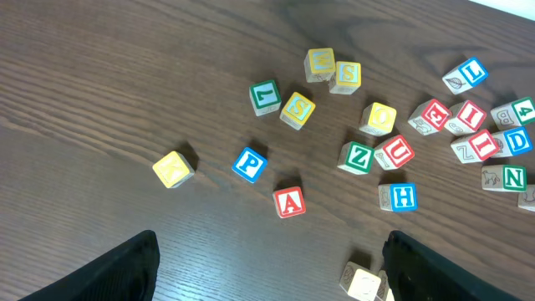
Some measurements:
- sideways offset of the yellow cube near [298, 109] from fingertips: right: 3.3 cm
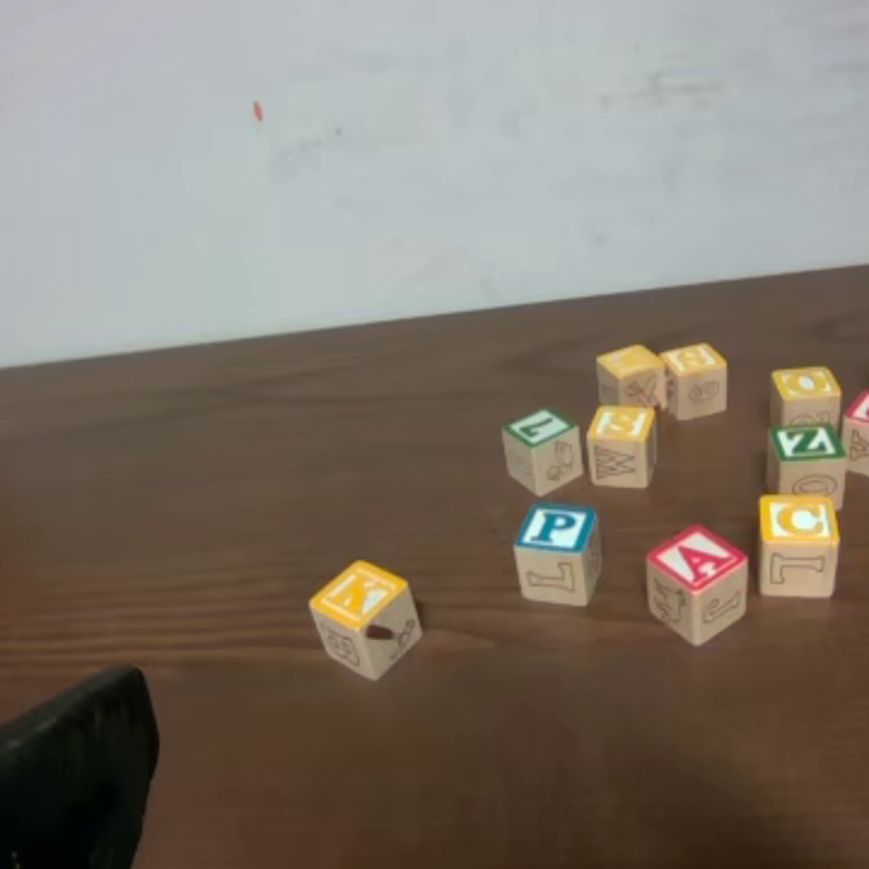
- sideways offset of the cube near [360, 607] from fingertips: left: 6.4 cm
